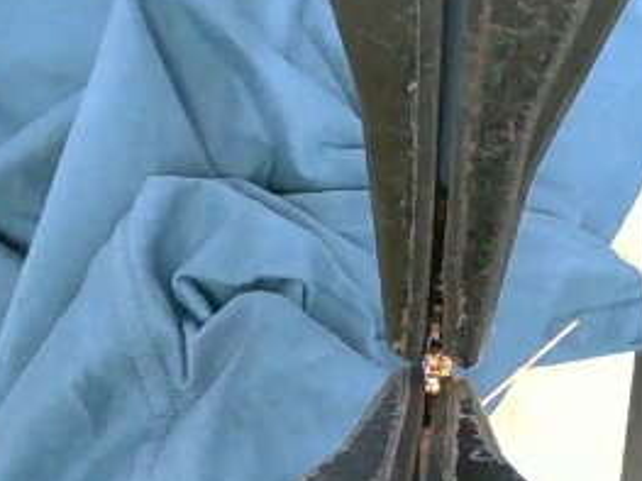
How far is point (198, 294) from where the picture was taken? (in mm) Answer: Point (198, 294) sits 268 mm from the camera.
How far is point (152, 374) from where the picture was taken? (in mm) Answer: Point (152, 374) sits 266 mm from the camera.
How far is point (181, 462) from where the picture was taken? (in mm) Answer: Point (181, 462) sits 250 mm from the camera.
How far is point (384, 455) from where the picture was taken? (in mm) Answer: Point (384, 455) sits 105 mm from the camera.
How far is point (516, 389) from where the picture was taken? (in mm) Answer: Point (516, 389) sits 380 mm from the camera.
